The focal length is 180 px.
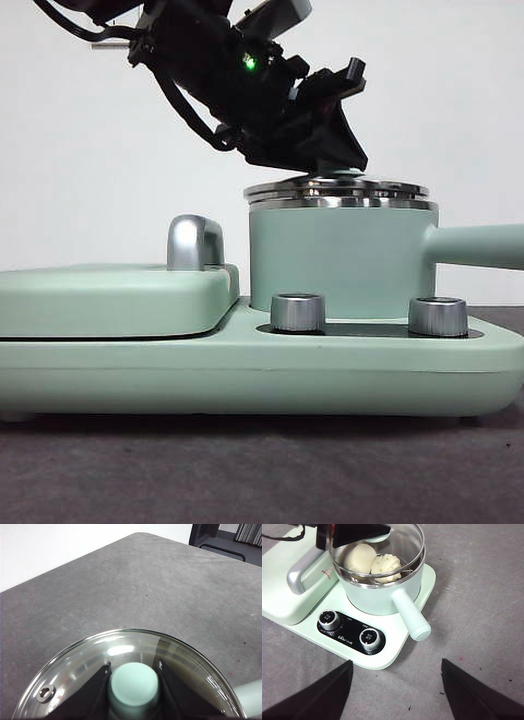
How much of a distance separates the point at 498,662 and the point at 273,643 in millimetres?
448

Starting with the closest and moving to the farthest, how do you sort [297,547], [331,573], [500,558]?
1. [331,573]
2. [297,547]
3. [500,558]

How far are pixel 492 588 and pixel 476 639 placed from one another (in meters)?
0.143

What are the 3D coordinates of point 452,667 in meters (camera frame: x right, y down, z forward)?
(0.032, 0.026, 0.106)

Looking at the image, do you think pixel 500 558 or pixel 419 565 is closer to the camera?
pixel 419 565

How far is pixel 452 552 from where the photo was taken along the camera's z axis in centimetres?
50.4

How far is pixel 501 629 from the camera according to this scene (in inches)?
15.06

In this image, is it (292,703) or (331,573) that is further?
(331,573)

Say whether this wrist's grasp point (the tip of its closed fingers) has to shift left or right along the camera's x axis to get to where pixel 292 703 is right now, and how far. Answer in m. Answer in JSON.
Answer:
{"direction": "left", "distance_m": 0.042}

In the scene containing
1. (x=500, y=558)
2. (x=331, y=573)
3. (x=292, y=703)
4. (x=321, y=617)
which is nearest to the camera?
(x=292, y=703)

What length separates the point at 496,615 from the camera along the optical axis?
399mm

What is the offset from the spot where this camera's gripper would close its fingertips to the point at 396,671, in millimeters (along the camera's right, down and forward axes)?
(0, 66, 223)

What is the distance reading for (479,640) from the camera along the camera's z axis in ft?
1.222

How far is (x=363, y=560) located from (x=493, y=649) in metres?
0.298

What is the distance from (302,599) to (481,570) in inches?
16.44

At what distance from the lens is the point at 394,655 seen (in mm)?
304

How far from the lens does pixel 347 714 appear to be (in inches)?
12.36

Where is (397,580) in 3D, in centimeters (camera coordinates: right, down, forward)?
(0.2, -6.0, 27.4)

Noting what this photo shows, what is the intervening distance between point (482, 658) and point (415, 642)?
0.131 meters

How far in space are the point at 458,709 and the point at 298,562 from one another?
1.087ft

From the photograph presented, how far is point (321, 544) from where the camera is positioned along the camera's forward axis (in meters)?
0.250

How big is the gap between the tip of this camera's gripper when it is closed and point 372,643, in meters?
0.176

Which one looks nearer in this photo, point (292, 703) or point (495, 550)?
point (292, 703)

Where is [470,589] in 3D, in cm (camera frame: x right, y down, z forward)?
(17.6, -7.6, 43.8)

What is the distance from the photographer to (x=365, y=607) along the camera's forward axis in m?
0.325

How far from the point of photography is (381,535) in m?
0.286

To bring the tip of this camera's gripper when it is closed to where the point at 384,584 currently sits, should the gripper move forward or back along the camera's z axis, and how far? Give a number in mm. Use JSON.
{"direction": "forward", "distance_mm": 150}
